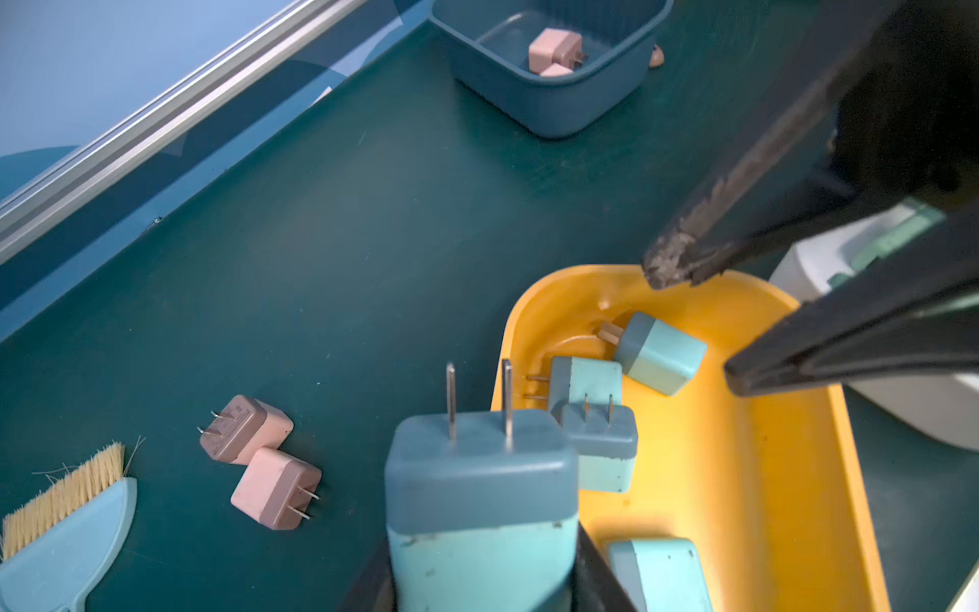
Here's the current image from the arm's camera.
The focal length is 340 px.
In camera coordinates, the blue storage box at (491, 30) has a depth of 43 cm.
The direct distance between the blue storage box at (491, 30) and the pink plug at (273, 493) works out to 51 cm.
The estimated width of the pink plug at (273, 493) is 5 cm.
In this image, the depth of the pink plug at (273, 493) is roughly 23 cm.
